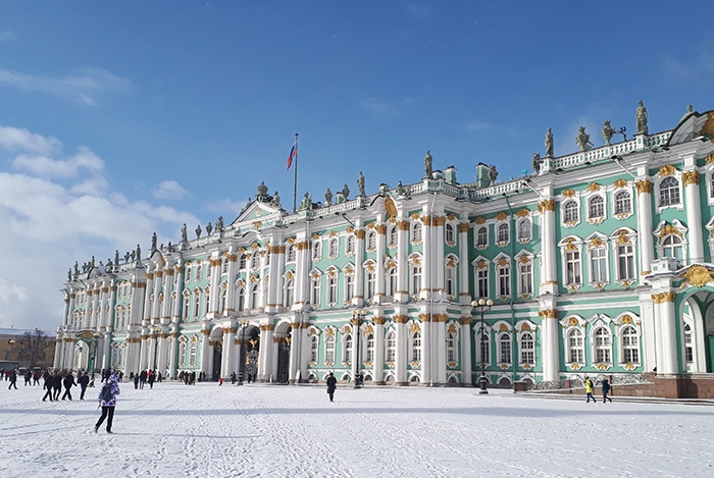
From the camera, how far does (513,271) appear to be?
46479mm

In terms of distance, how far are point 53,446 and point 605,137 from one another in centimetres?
3674

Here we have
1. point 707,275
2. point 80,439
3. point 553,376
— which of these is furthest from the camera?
point 553,376

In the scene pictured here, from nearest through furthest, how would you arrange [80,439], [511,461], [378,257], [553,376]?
[511,461] < [80,439] < [553,376] < [378,257]

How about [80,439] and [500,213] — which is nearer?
[80,439]

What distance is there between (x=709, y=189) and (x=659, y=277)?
7.00 meters

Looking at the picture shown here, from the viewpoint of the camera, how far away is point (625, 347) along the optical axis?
3914 centimetres

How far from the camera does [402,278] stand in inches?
1969

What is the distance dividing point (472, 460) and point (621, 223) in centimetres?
3062

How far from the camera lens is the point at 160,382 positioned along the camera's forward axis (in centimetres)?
6611

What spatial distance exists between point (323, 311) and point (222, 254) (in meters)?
17.0

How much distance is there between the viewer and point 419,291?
49294 mm

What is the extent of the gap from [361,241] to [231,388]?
1528cm

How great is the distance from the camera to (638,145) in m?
39.6

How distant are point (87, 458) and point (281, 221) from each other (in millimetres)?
49445

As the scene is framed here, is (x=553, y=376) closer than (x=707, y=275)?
No

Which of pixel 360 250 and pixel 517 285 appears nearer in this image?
pixel 517 285

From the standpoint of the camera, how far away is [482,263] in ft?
161

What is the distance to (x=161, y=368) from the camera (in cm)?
7443

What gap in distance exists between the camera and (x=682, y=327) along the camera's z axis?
33.1 meters

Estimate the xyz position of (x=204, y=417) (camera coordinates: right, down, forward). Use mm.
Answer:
(-5248, 6150, 23564)

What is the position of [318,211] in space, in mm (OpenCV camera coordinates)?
(-3357, -2420, 59877)

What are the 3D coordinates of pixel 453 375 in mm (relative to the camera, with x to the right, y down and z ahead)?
(6790, 9627, 47636)
